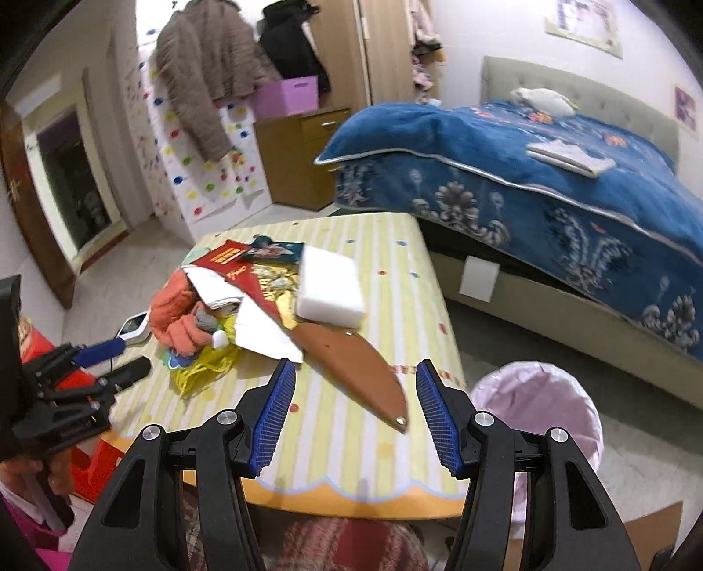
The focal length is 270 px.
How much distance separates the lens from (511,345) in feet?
2.384

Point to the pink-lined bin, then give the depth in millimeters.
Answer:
[540, 403], 400 millimeters

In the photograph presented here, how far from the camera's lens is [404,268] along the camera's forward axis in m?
0.374

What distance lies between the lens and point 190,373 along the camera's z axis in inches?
8.95

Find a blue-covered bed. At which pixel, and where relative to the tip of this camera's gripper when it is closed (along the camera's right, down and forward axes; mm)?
(548,175), offset (339, -253, 220)

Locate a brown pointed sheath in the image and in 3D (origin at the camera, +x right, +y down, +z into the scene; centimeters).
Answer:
(351, 356), at (-0.3, 5.5, 25.5)

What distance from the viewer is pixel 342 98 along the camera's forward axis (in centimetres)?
131.8

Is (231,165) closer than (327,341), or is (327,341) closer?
(327,341)

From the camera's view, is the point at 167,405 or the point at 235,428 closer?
the point at 235,428

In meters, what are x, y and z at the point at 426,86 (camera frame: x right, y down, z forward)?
(0.587, -1.739, 1.657)

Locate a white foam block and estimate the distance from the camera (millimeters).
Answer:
(330, 286), 287 millimeters

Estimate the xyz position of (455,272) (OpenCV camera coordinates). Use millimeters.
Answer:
(245, -65, 629)

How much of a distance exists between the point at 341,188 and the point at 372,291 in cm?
44.6

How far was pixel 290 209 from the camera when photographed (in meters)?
1.620

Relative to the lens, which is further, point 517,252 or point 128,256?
point 128,256

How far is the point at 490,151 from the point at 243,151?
1.517m

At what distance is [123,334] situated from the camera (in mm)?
307

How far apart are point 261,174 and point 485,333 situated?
62.49 inches

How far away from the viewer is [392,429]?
21.0 centimetres

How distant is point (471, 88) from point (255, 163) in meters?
1.966

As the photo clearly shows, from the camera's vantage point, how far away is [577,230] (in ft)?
1.187
